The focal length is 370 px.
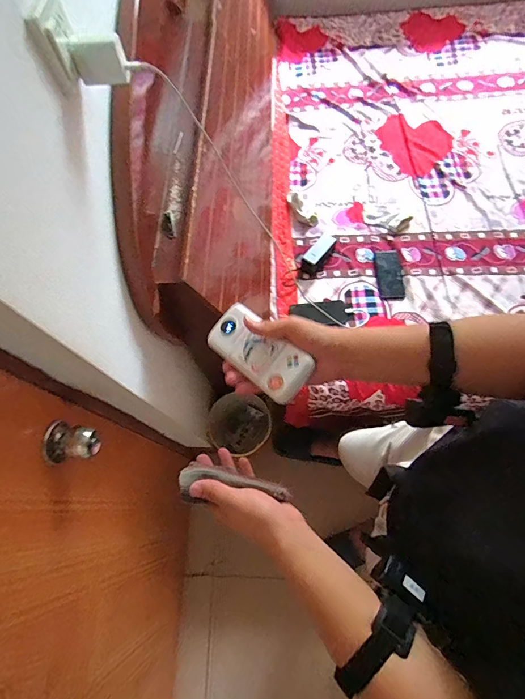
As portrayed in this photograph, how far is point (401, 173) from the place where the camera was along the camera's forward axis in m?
1.291

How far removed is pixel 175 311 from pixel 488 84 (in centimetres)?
154.3

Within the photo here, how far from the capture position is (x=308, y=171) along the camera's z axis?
131.5cm

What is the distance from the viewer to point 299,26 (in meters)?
1.632

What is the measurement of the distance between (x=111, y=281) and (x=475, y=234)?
3.643ft

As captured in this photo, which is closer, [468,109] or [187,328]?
[187,328]

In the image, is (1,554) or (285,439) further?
(285,439)

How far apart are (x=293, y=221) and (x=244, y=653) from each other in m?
1.501

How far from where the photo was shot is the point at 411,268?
1145 mm

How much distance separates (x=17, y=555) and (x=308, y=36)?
2.068 metres

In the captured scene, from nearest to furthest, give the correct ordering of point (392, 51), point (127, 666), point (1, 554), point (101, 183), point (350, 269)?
1. point (1, 554)
2. point (101, 183)
3. point (127, 666)
4. point (350, 269)
5. point (392, 51)

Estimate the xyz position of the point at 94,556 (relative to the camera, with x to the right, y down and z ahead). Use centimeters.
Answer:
(-33.1, 40.9, 73.2)

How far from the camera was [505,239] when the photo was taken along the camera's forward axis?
3.804 feet

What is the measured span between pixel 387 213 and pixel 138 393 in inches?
38.77

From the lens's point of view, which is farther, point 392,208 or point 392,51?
point 392,51

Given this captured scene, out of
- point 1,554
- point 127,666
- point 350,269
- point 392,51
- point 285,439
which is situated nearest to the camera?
point 1,554

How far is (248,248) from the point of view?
1.039m

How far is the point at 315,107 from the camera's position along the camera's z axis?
1444 mm

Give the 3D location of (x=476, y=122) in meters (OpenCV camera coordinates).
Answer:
(0.786, -0.834, 1.361)

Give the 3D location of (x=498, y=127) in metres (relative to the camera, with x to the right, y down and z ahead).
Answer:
(0.864, -0.816, 1.359)

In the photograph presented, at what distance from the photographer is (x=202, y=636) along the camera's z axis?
1.272 m

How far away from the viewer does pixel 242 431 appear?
1.397m

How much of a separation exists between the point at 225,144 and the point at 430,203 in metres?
0.698
